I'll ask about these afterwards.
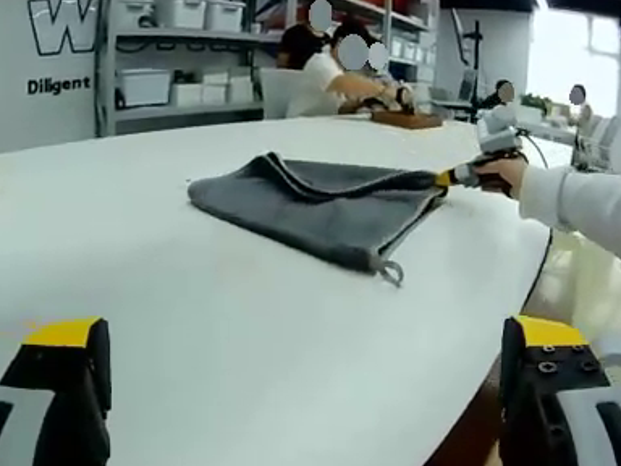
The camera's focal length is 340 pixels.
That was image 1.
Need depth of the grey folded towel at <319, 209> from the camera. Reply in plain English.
I'd say 52.2 centimeters.
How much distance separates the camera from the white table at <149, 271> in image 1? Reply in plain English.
It's roughly 35.8 centimeters from the lens.
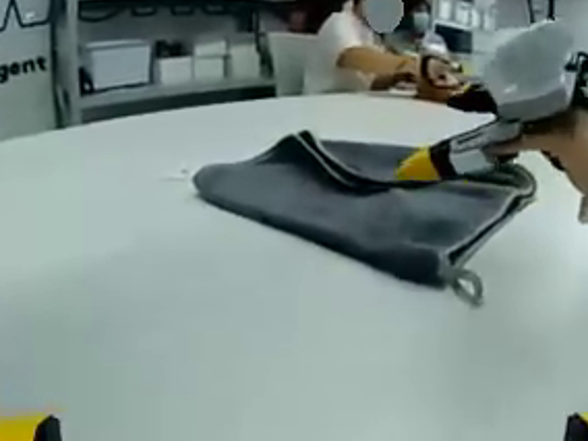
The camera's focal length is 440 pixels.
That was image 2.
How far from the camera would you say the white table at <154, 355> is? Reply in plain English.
That's 26.7 centimeters.
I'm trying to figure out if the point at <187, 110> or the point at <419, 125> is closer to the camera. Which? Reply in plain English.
The point at <419, 125> is the nearer one.
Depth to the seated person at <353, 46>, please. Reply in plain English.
Close to 178.1 centimeters.
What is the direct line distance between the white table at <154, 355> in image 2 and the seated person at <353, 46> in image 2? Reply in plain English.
176.5 centimeters or so.
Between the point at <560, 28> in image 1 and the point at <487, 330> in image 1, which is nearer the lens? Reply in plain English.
the point at <487, 330> in image 1
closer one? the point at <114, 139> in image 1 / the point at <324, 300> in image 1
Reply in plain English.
The point at <324, 300> in image 1 is closer to the camera.
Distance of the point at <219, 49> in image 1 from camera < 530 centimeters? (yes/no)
Yes
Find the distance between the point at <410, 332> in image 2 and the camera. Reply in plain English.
29.4 centimeters, roughly.
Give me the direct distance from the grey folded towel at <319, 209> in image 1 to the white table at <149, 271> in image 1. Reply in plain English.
I get 26.8 centimeters.
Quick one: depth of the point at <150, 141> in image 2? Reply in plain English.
Roughly 84.4 centimeters from the viewpoint.
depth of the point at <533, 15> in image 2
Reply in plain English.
Somewhere near 180.8 centimeters.
